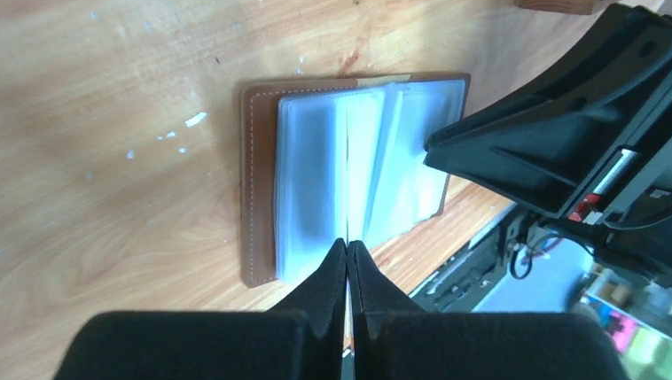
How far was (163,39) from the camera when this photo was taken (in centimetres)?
13.1

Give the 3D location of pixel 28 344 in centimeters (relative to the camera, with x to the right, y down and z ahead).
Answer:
(-11.4, 5.7, 14.4)

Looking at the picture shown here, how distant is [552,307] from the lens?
28.12 inches

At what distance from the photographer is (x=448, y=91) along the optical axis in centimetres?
22.6

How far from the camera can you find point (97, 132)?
0.428ft

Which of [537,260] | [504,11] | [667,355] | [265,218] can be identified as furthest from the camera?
[667,355]

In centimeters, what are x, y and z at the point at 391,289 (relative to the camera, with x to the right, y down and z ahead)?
(1.3, 2.4, 9.0)

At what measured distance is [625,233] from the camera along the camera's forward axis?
346mm

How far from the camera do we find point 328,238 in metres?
0.207

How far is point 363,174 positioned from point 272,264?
67 millimetres

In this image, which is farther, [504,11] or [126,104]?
[504,11]

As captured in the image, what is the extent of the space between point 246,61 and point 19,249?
0.102 meters

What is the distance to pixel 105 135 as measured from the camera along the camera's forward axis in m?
0.132

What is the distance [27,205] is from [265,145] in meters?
0.085

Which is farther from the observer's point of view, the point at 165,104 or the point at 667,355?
the point at 667,355

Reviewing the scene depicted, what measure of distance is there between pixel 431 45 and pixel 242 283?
16.6 cm

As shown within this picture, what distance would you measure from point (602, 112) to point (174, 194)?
0.192 metres

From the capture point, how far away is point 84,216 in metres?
0.138

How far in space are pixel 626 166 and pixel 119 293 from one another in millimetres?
241

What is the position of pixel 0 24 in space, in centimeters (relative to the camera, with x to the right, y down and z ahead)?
(-9.0, -4.4, 10.6)

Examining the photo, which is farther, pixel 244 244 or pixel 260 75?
pixel 244 244

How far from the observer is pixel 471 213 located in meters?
0.333

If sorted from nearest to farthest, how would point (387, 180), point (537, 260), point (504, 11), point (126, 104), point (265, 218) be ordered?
point (126, 104) → point (265, 218) → point (387, 180) → point (504, 11) → point (537, 260)
